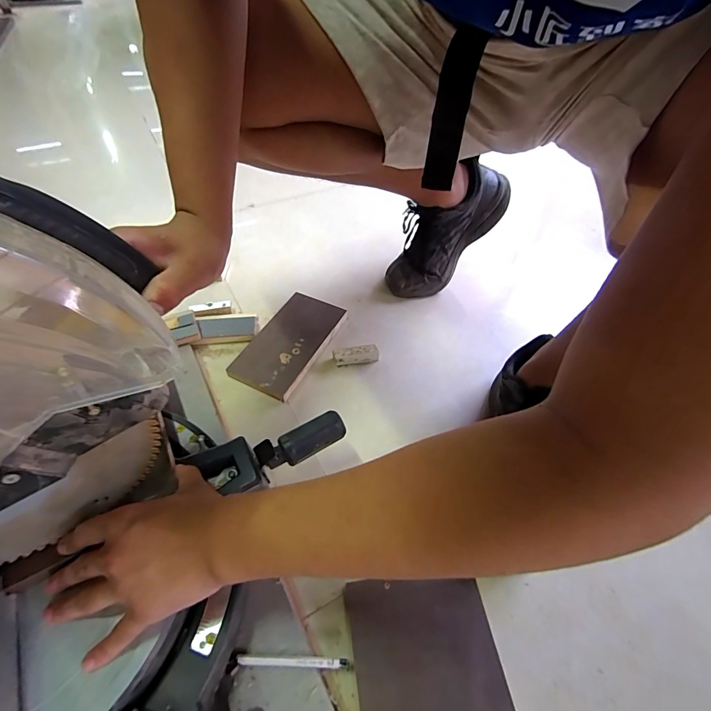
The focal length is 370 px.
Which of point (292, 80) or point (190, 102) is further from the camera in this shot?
point (292, 80)

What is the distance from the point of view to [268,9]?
352 millimetres

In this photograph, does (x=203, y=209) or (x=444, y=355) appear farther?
(x=444, y=355)

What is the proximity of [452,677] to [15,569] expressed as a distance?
395mm

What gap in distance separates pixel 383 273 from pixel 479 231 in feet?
0.627

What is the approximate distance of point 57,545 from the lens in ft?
1.041

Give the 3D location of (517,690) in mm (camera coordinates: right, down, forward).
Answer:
(150, 311, 344)

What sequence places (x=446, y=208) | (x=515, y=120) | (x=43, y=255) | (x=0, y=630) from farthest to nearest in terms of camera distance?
1. (x=446, y=208)
2. (x=515, y=120)
3. (x=0, y=630)
4. (x=43, y=255)

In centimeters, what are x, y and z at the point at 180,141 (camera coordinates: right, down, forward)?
(-15.1, -18.4, 31.9)

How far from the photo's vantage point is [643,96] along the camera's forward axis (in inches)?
11.32

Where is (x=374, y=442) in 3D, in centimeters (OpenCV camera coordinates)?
(2.6, 11.9, 50.4)

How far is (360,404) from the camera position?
1.798 ft

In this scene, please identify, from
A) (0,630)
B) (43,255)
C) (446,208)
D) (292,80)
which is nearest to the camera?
(43,255)

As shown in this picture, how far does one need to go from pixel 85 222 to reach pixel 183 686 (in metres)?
0.359

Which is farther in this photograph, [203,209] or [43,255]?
[203,209]

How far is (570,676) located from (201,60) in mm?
646

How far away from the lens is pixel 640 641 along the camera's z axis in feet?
1.255

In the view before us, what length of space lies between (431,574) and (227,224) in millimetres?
324

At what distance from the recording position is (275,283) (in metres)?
0.705

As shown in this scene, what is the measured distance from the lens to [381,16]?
14.69 inches

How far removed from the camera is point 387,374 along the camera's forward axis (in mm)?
596

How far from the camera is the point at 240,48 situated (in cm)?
32.1

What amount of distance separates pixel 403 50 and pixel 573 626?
61.9cm
